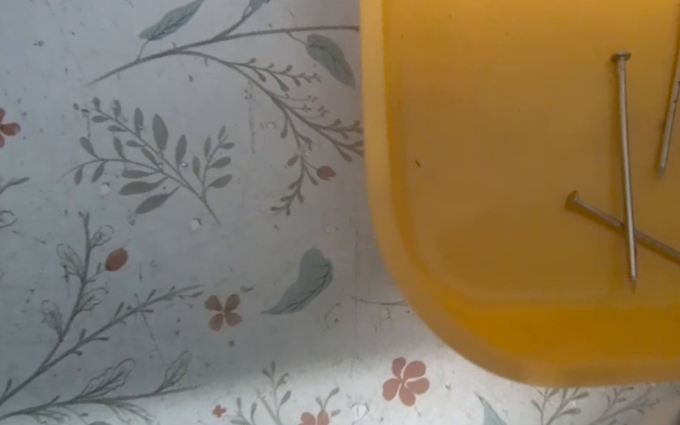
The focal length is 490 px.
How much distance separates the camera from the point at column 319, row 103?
0.189 m
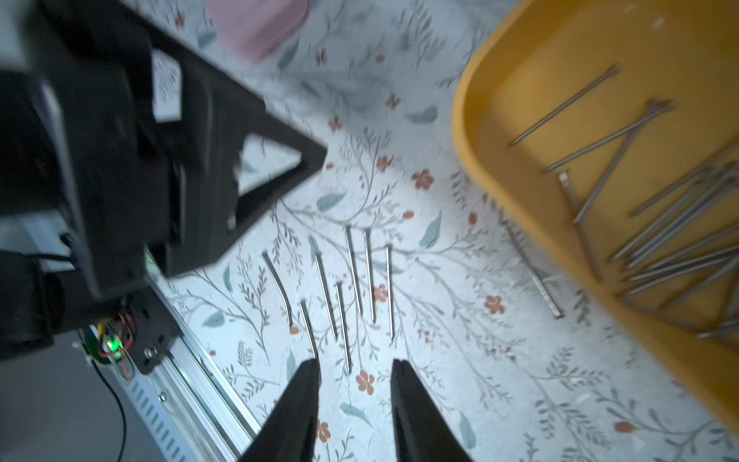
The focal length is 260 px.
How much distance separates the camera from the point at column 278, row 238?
0.258 m
